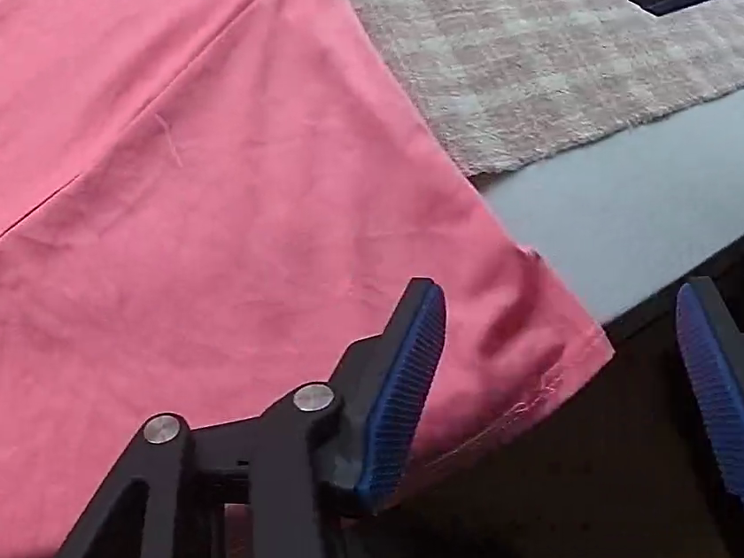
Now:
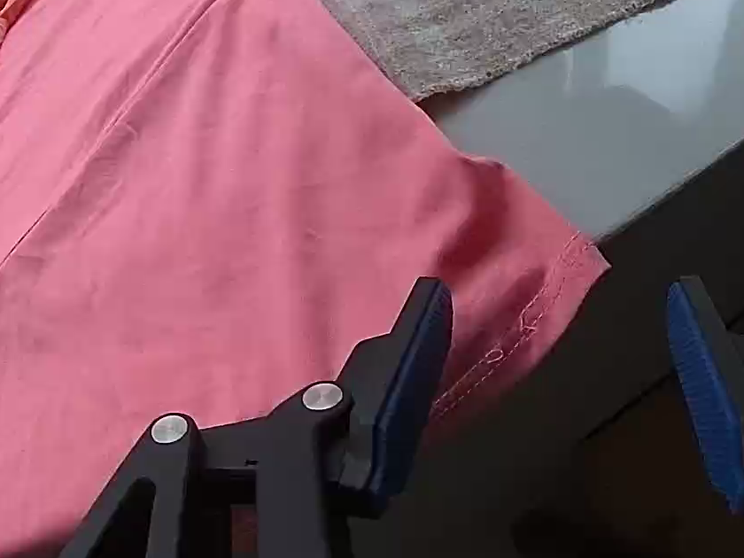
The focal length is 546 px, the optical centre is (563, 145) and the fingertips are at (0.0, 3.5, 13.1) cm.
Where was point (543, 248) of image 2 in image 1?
[565, 329]
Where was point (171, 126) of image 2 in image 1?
[209, 132]
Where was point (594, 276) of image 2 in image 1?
[604, 360]
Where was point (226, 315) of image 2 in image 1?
[288, 352]
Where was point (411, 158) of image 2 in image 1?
[468, 237]
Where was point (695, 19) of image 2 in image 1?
[680, 141]
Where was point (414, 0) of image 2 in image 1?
[453, 59]
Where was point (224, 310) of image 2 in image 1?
[285, 346]
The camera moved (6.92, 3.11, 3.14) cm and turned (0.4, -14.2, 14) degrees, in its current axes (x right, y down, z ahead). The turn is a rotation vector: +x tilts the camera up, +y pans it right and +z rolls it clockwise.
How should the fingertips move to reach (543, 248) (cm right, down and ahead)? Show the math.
Same point in image 1: (565, 329)
Lens distortion: small
With the camera's turn undone = (565, 329) rotated by (-0.4, 14.2, -14) degrees = (750, 318)
Shift in x = 750 - 543 = 207 px
Pixels from centre = 750 - 563 = 187 px
Depth = (focal length × move right - pixels from centre × move ahead) / shift = (546 × 6.92 - 187 × 3.14) / 207 = (3778.32 - 587.18) / 207 = 3191.14 / 207 = 15.4 cm
Right of the camera = (x - centre x) × depth / focal length = (543 - 563) × 15.4 / 546 = -0.6 cm
Down from the camera = (y - centre y) × depth / focal length = (248 - 145) × 15.4 / 546 = 2.9 cm
From the fingertips = (right, down, depth) - fingertips = (-0.6, 2.9, 15.4) - (0.0, 3.5, 13.1) = (-0.6, -0.6, 2.3) cm
Would the fingertips close on that exact spot? no
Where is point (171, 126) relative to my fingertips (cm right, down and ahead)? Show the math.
Same point in image 1: (209, 132)
Lens distortion: too large to triangulate
Depth ≈ 17.4 cm
Right of the camera ≈ -15.4 cm
Down from the camera ≈ -0.8 cm
From the fingertips = (right, down, depth) - fingertips = (-15.4, -0.8, 17.4) - (0.0, 3.5, 13.1) = (-15.4, -4.3, 4.3) cm
Would the fingertips close on that exact spot? no
